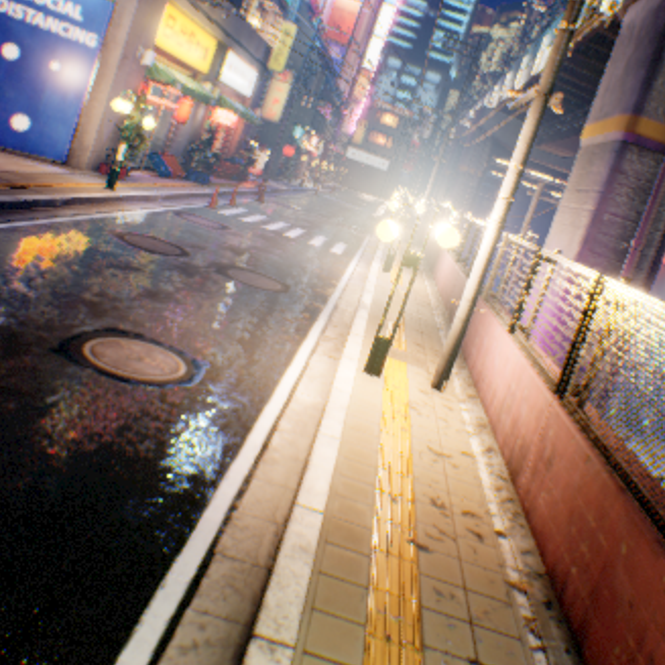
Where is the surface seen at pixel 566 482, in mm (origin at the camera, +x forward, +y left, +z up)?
(5189, -1851, -1145)

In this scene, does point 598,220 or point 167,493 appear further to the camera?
point 598,220

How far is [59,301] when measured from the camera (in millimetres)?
8127

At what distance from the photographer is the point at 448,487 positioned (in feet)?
20.0

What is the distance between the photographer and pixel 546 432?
19.6 feet

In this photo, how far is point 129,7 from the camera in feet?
54.3

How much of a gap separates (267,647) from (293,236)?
57.8ft

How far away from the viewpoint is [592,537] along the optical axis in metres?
4.49

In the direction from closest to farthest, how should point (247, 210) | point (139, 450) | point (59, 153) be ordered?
point (139, 450)
point (59, 153)
point (247, 210)

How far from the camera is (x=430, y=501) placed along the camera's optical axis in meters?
5.72

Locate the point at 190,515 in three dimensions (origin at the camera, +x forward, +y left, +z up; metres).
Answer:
(4.88, 0.96, -1.22)

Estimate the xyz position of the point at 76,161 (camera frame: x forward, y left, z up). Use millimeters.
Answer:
(17555, 6761, 4657)

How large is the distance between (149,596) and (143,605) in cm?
7

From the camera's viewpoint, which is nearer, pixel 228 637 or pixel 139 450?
pixel 228 637

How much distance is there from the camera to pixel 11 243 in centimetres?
983

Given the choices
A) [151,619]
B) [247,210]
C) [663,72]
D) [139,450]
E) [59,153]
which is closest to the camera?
[151,619]

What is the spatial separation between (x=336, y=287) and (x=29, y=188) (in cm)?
649

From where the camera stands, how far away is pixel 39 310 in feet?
25.2

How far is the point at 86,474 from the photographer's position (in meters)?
4.96

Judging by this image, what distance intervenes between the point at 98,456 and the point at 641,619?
3796mm

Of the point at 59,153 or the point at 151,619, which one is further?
the point at 59,153

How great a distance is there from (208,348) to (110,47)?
40.2 ft

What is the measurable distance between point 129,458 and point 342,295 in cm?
903
